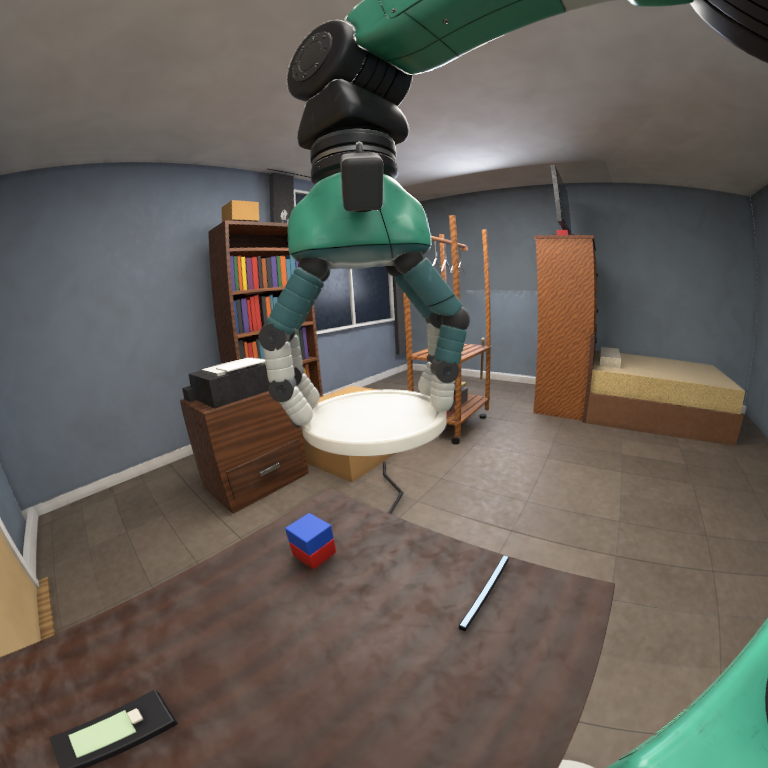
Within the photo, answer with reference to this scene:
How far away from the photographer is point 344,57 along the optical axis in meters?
0.132

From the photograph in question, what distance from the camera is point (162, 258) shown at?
7.137 ft

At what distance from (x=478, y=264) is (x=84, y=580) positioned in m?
5.139

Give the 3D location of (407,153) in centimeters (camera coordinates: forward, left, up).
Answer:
(266.3, -23.0, 225.5)

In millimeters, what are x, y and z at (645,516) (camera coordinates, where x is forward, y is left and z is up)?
(1391, -1538, -779)

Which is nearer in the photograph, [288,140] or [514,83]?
[514,83]

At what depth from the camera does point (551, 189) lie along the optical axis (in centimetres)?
328.9

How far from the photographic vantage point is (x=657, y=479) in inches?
66.23

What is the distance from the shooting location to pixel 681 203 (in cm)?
230.0

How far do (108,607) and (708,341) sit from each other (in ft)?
18.676

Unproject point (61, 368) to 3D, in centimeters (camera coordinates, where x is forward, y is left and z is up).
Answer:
(161.4, 241.7, 11.6)

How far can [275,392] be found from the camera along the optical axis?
20.1 cm

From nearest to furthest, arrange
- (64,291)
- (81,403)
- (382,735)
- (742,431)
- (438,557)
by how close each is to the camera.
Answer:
(382,735) < (438,557) < (64,291) < (81,403) < (742,431)

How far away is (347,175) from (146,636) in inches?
20.85

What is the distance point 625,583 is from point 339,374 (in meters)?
3.632

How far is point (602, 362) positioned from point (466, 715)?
3314 mm

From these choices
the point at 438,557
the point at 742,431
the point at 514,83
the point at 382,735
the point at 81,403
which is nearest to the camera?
the point at 382,735

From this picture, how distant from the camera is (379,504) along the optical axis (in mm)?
1907

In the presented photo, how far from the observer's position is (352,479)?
7.085 ft

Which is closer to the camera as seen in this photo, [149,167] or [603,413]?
[149,167]

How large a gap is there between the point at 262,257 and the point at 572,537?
3.192m

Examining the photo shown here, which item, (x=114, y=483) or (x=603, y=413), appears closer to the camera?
(x=114, y=483)

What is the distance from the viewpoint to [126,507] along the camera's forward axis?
5.726 ft
